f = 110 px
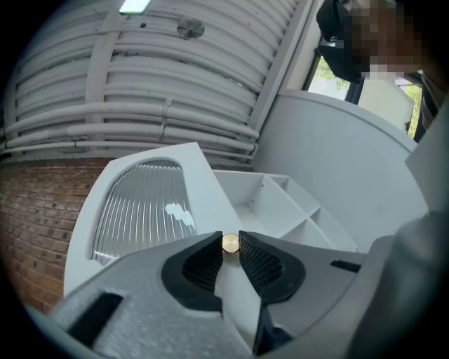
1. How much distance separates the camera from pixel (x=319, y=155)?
Roughly 30.2 in.
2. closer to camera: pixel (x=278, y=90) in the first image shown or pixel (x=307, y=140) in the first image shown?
Pixel (x=307, y=140) in the first image shown.
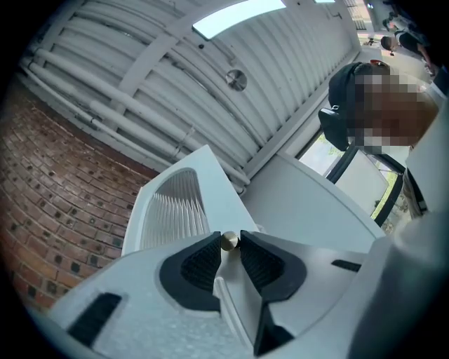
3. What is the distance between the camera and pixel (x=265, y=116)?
Roughly 52.8 in.
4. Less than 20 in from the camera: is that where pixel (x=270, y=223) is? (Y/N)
N.
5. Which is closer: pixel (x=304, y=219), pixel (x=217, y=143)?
Pixel (x=304, y=219).
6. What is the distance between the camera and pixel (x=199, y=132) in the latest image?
Roughly 47.2 in.
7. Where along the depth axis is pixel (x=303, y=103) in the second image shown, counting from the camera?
Roughly 52.6 in.
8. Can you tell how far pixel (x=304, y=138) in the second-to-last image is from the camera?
Roughly 34.5 in.
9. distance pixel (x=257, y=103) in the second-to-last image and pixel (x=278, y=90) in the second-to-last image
Roughly 12.6 in.
